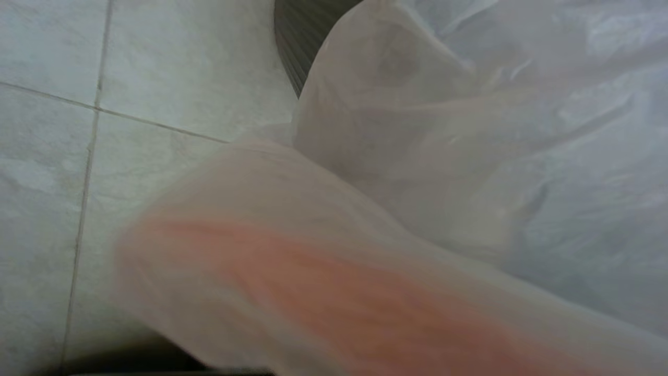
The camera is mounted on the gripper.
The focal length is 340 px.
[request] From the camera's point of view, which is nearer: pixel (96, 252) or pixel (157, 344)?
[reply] pixel (96, 252)
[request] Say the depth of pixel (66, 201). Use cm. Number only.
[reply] 35.0
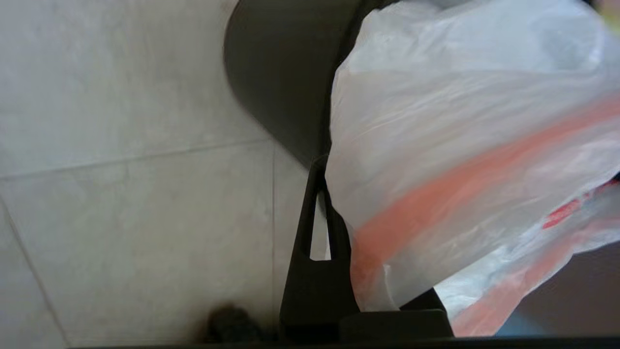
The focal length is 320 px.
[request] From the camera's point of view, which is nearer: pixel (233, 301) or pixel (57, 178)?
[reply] pixel (57, 178)
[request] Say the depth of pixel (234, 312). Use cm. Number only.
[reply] 49.8
